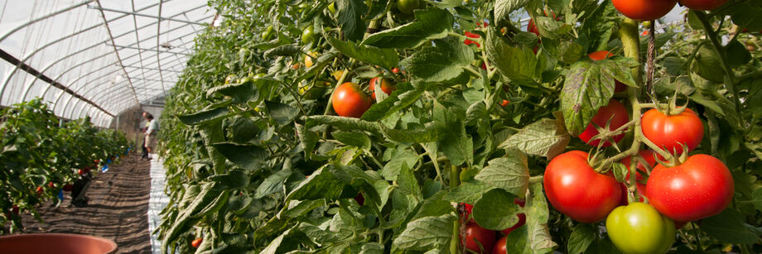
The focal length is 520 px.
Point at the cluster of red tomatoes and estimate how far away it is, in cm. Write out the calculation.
Position in the image: (358, 98)
Edges: (333, 107), (392, 83)
Size in the image = √((392 - 333)² + (107 - 83)²) = 64 px
Physical size ≈ 10.4 cm
Distance = focal length · physical size / size in the image = 520 · 10.4 / 64 = 84.5 cm
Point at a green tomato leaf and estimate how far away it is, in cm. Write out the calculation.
Position in the image: (414, 31)
Edges: (363, 43), (452, 18)
Size in the image = √((452 - 363)² + (43 - 18)²) = 92 px
Physical size ≈ 11.0 cm
Distance = focal length · physical size / size in the image = 520 · 11.0 / 92 = 62.2 cm
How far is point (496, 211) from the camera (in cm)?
51.5
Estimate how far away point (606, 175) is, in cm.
47.7
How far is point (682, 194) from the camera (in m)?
0.435
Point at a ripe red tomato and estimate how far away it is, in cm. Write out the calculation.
Position in the image: (691, 189)
Edges: (647, 194), (733, 183)
Size in the image = √((733 - 647)² + (194 - 183)²) = 87 px
Physical size ≈ 7.4 cm
Distance = focal length · physical size / size in the image = 520 · 7.4 / 87 = 44.2 cm
